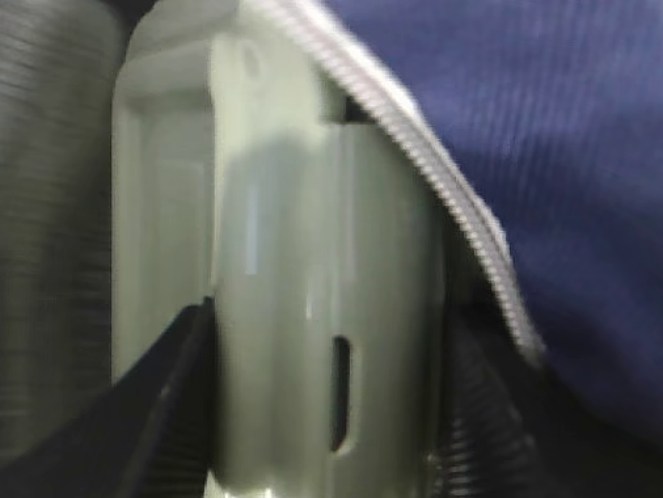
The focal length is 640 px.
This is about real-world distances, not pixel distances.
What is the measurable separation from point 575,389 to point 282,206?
47 millimetres

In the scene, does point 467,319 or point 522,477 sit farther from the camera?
point 467,319

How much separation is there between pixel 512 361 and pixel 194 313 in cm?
5.1

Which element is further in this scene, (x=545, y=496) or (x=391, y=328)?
(x=391, y=328)

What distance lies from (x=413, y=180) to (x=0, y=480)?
5.9 centimetres

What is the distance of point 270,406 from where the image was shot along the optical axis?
3.72 inches

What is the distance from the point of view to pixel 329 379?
0.088 metres

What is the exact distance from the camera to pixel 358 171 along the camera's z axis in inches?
3.31

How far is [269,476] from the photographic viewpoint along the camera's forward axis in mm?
96

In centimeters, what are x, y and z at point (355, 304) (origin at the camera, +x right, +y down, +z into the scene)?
(0.3, 0.7, 8.7)

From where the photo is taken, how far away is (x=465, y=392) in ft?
0.314

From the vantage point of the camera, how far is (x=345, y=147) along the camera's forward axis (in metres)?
0.083

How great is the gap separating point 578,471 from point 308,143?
4.9cm

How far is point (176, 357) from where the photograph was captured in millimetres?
95

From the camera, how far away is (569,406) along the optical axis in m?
0.083

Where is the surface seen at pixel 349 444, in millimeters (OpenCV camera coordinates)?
(2, 26, 90)

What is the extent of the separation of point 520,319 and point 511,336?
10mm

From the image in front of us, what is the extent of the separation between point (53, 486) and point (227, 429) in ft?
0.115

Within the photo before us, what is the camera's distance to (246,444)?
0.320ft

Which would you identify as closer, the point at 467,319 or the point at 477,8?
the point at 477,8

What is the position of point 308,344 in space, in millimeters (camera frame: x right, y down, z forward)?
(-3, 13, 88)
